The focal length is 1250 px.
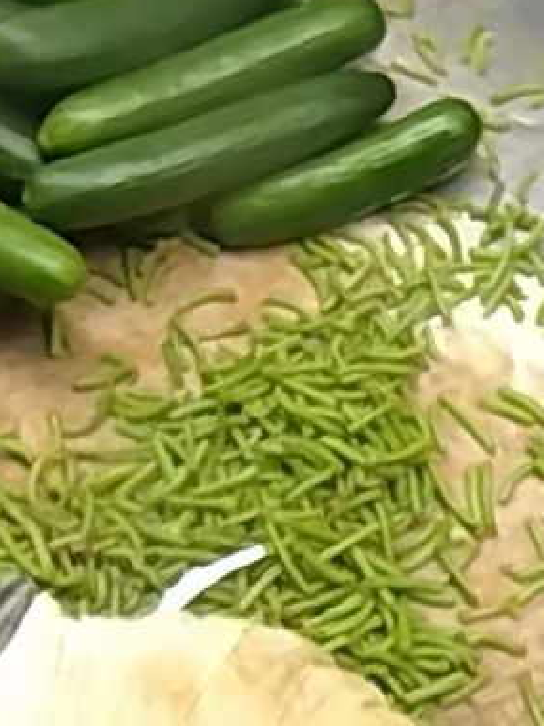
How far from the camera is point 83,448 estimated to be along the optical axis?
50.1 cm

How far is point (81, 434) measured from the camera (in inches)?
19.83

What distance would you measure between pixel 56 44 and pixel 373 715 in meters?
0.296

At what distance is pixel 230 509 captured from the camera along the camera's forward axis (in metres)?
0.466

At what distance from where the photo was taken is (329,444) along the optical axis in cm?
47.4

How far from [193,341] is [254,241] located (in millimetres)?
50

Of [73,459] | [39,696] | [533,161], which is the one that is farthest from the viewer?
[533,161]

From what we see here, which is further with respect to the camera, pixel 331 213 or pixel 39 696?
pixel 331 213

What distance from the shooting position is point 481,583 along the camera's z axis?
0.461 meters

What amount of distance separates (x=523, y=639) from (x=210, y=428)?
0.145 metres

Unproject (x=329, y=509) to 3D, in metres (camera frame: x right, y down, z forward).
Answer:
(0.021, 0.055, 0.465)

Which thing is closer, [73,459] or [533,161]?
[73,459]

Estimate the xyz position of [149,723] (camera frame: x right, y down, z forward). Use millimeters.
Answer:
(-30, 88, 305)

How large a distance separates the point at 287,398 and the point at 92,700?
196mm

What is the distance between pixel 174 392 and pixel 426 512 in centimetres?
11.2

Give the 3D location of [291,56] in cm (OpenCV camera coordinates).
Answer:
(0.8, -12.6, 52.4)

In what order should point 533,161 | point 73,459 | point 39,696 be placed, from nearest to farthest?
point 39,696 < point 73,459 < point 533,161

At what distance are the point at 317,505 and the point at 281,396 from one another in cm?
4.6

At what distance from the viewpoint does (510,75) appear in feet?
1.853

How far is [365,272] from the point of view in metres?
0.524

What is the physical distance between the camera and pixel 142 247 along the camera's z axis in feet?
1.763

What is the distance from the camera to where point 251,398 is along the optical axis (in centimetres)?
49.1
